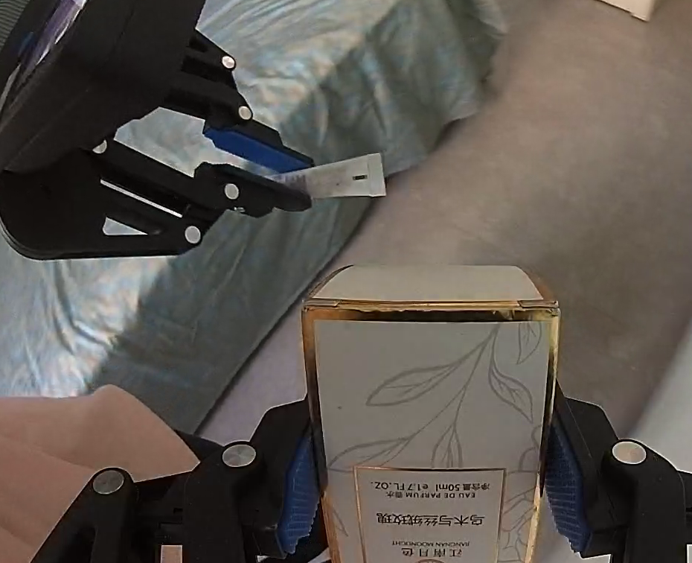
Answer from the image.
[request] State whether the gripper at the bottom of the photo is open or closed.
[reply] It is partly open, with its jaws holding an object between them.
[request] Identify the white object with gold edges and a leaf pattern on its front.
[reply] It is a perfume box.
[request] Estimate how far from the lens the perfume box at pixel x=431, y=462 is. [millimeters] No need to be exact.
[reply] approx. 90 millimetres
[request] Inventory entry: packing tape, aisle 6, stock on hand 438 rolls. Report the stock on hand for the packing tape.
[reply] The stock on hand is 438 rolls.
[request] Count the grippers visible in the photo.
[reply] There are two grippers visible.
[request] How far are point x=654, y=190 and the perfume box at pixel x=431, y=462 from each other in millimeters? No need to be exact.
[reply] approx. 1028 millimetres
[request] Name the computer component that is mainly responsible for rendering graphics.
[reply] The graphics processing unit (GPU)
